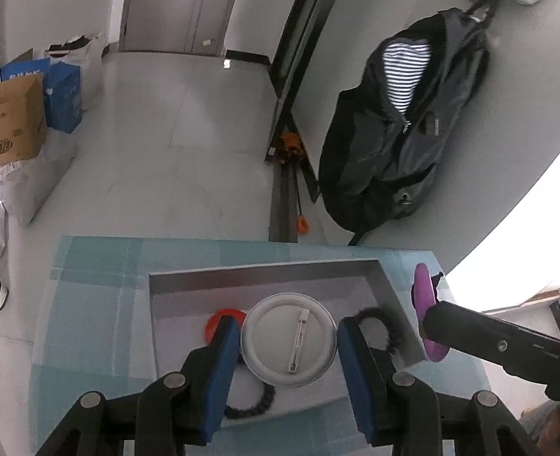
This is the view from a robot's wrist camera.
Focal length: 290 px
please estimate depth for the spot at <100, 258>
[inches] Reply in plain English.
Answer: The depth of the spot at <100, 258> is 8.7 inches.
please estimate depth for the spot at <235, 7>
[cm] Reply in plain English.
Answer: Measured from the camera, the spot at <235, 7> is 170.7 centimeters away.
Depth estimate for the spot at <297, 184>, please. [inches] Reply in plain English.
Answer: The spot at <297, 184> has a depth from the camera of 41.2 inches.
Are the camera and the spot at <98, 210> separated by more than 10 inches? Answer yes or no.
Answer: Yes
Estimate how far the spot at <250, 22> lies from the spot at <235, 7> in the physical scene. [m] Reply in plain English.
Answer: The distance separating the spot at <235, 7> and the spot at <250, 22> is roughly 0.176 meters.
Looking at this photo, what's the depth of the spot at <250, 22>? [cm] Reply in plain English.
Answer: The spot at <250, 22> has a depth from the camera of 182.1 centimeters.
